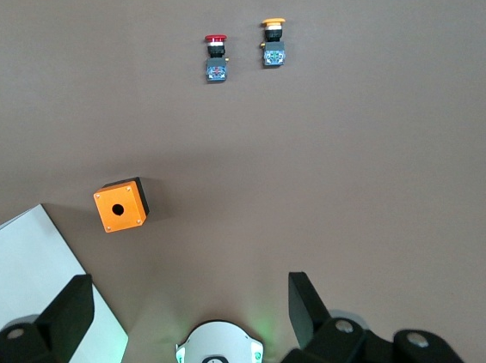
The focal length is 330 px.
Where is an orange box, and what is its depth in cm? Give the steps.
Position in the image: (121, 203)
Edges: (99, 212), (144, 198)
Span in pixels = √((144 − 99)² + (212 − 198)²) = 47 px
Real span ≈ 8.4 cm
Depth = focal length × real span / span in pixels = 330 × 8.4 / 47 = 59.0 cm
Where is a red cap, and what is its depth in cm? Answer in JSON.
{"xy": [213, 37], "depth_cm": 56.1}
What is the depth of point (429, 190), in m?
0.633
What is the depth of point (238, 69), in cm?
60.0
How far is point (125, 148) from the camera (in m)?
0.635
